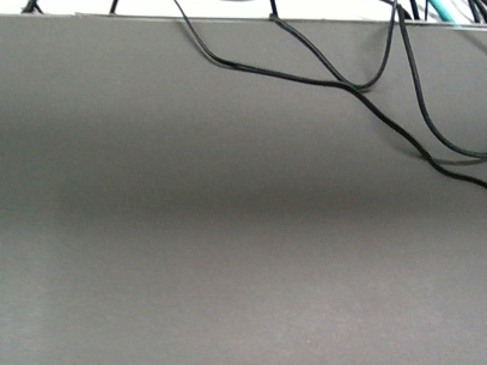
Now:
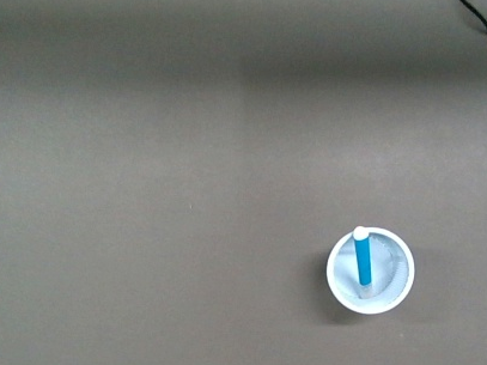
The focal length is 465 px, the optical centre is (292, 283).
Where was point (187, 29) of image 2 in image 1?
out of view
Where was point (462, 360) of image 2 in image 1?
out of view
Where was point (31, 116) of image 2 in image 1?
out of view
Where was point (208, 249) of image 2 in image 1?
out of view
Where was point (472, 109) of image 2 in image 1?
[414, 257]
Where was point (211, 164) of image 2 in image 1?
out of view
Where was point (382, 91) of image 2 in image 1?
[279, 233]
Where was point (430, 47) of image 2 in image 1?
[344, 173]
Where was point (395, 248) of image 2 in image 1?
out of view
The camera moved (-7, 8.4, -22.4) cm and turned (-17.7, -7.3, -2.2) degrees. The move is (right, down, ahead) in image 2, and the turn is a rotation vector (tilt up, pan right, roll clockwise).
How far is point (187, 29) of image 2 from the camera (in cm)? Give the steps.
Match in image 1: out of view, so can't triangulate
Depth ≈ 56.7 cm
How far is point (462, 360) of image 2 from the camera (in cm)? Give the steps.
Match in image 1: out of view, so can't triangulate
Depth ≈ 58.5 cm
